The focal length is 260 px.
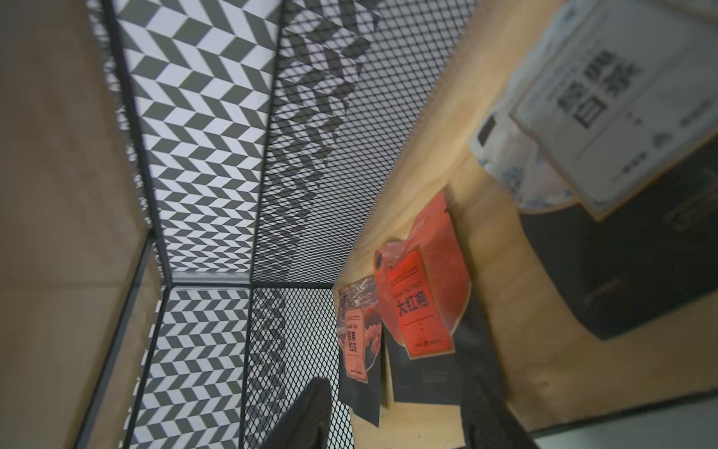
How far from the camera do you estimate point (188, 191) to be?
442 mm

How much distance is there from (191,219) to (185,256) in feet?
0.457

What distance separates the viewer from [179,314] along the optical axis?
0.629 m

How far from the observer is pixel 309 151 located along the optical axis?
1.220ft

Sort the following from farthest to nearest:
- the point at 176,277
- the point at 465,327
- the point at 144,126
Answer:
the point at 176,277 > the point at 144,126 > the point at 465,327

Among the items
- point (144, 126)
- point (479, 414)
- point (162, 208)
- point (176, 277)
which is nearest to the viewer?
point (479, 414)

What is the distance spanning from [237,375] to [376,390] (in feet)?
1.823

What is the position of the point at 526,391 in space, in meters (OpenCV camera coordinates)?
(0.066, 0.061, 0.098)

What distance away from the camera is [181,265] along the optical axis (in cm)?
61.3

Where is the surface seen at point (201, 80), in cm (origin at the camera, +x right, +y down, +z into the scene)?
(-17.9, -15.2, 31.2)

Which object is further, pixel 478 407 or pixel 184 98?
pixel 184 98

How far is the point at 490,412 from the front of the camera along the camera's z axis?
0.214 feet

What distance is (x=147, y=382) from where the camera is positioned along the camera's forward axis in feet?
1.826

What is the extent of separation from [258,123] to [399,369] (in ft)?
1.054

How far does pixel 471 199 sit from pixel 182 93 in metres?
0.351

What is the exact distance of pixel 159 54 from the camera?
0.951 ft

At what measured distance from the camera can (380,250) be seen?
21.2 centimetres

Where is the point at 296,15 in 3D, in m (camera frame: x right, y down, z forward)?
(-0.058, -0.184, 0.256)

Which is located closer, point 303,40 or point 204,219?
point 303,40

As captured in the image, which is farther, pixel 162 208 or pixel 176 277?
pixel 176 277

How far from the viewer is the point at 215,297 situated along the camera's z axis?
66.7 centimetres

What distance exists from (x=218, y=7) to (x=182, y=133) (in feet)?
0.531

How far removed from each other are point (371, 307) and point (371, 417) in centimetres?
7.5
